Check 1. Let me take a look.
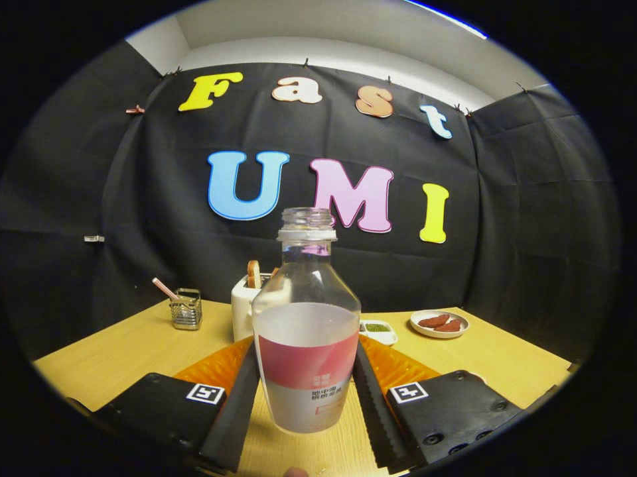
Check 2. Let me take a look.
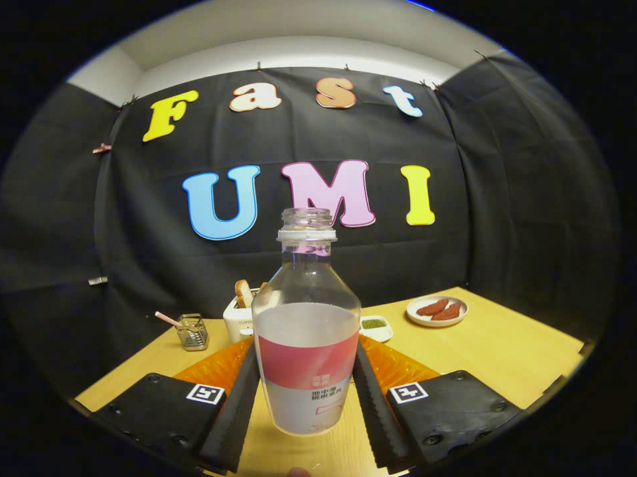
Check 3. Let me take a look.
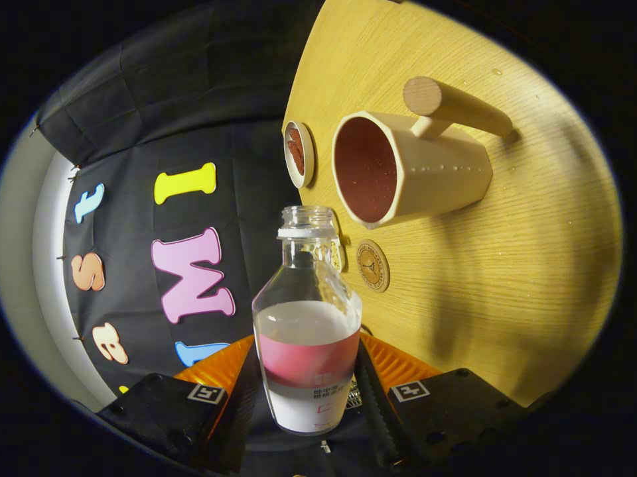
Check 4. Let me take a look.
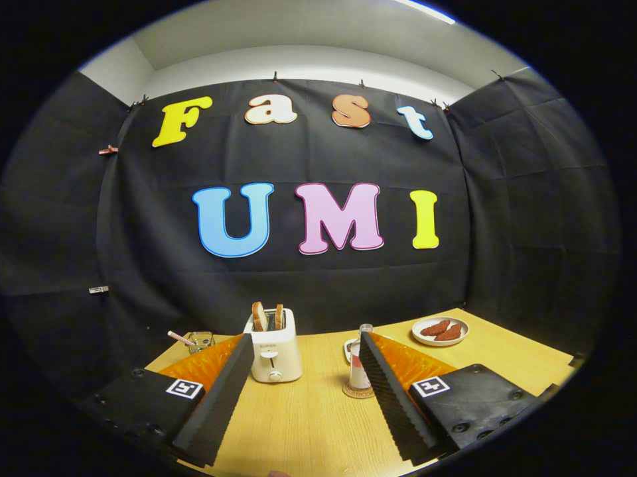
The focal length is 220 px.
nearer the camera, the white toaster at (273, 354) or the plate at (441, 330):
The white toaster.
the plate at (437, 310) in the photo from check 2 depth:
561 millimeters.
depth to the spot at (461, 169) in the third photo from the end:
939 millimeters.
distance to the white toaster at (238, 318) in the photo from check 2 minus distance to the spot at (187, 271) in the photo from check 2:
-290 millimeters.
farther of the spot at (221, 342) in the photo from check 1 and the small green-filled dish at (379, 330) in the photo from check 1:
The small green-filled dish at (379, 330) in the photo from check 1.
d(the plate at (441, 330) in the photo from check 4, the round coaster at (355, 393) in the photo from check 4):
388 millimeters.
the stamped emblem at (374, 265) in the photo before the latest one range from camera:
344 millimeters.
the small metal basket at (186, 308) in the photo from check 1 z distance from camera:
444 millimeters.
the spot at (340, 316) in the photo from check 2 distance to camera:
101 millimeters.
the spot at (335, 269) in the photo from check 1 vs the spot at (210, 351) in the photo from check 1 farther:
The spot at (335, 269) in the photo from check 1.
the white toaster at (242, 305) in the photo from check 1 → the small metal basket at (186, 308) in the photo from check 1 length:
195 millimeters.
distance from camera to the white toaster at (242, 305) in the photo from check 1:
389 millimeters.
